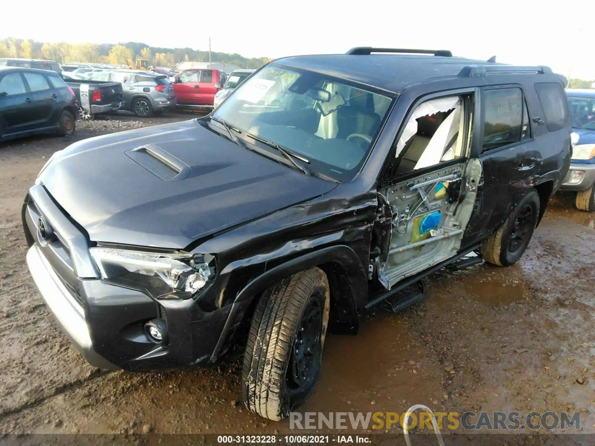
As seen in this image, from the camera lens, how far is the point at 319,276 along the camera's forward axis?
8.30ft

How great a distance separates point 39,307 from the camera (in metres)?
3.33

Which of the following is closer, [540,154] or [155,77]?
[540,154]

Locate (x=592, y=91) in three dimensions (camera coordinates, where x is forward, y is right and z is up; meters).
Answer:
(8.02, 5.39, 2.40)

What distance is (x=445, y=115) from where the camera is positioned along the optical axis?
343 centimetres

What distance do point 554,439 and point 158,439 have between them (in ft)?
7.79

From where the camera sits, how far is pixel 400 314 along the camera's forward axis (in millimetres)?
3818

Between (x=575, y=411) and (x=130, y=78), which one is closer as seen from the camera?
(x=575, y=411)

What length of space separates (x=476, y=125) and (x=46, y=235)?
317cm

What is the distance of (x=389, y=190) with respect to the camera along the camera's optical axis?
2.93m

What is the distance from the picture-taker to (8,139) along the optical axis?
8742mm

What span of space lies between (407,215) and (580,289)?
108 inches

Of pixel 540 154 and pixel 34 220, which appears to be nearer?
pixel 34 220

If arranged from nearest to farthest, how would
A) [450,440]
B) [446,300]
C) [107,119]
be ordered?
[450,440], [446,300], [107,119]

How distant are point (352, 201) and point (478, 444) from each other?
5.38ft

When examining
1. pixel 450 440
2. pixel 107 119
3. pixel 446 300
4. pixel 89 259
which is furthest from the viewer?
pixel 107 119

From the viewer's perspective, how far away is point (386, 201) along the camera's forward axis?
2.85 meters

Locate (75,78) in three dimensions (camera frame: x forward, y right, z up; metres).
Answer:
(15.41, -7.80, 5.09)

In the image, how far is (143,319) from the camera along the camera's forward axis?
2053mm

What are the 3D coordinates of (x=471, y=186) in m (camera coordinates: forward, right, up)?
(3.64, 1.44, 0.30)

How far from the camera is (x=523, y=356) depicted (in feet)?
11.3

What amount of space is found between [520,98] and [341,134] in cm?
221

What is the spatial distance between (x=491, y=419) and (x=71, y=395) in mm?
2589
